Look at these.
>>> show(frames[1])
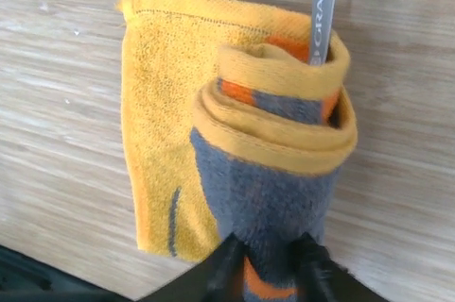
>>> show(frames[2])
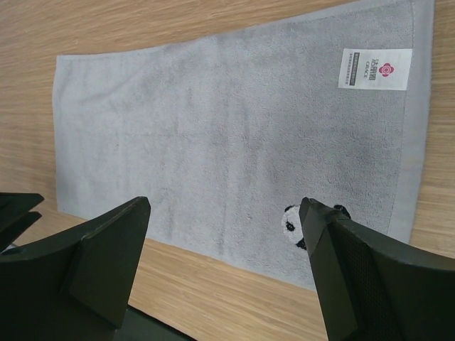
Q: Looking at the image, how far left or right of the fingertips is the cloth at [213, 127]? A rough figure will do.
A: 14 mm to the left
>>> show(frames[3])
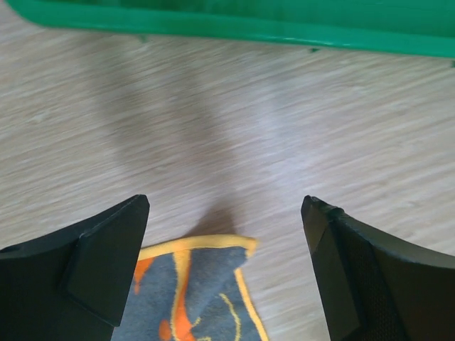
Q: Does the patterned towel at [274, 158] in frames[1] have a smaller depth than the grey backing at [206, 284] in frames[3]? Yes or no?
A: yes
